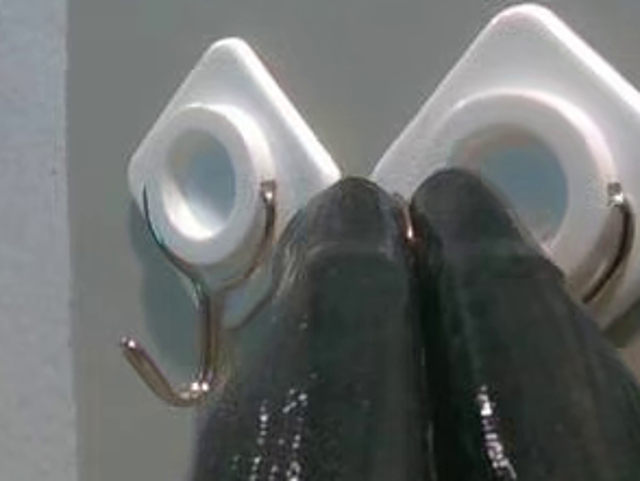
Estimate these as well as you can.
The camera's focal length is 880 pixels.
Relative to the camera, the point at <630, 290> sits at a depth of 114 mm.
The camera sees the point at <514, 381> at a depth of 64 mm.
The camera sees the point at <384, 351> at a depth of 67 mm.
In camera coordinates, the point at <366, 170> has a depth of 142 mm.
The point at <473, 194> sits 92 mm from the camera.
